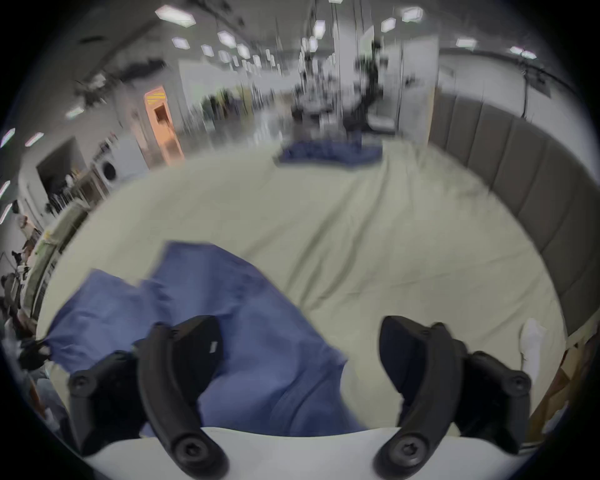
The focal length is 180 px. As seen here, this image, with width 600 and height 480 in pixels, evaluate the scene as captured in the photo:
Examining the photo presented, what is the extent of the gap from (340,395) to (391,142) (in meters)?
0.730

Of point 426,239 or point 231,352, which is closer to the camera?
point 231,352

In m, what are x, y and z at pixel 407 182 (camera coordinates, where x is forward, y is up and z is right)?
(0.353, 0.137, 0.252)

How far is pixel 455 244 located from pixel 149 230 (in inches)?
23.26

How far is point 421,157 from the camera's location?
0.463 m

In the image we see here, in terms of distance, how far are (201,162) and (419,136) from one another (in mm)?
962

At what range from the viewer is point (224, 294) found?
189mm

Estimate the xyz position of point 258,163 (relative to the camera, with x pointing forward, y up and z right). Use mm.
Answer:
(442, 207, -110)

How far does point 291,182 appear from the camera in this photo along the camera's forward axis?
14.14 inches

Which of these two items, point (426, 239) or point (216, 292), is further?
point (426, 239)

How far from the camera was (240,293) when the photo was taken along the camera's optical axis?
0.620ft

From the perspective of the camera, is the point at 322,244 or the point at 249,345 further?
the point at 322,244

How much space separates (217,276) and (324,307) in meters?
0.133

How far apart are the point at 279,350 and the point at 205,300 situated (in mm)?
106

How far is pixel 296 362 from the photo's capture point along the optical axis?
0.453 feet

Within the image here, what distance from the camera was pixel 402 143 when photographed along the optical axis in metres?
0.548

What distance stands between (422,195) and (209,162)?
601 millimetres

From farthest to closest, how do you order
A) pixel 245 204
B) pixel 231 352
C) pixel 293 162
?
1. pixel 293 162
2. pixel 245 204
3. pixel 231 352

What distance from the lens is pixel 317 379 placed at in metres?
0.130

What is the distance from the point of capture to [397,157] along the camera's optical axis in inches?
17.58

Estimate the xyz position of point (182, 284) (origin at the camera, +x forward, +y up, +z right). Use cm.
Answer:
(19.7, -5.8, -15.4)

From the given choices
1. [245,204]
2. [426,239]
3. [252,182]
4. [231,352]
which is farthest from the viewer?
[252,182]

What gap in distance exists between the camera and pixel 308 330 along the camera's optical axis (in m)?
0.163
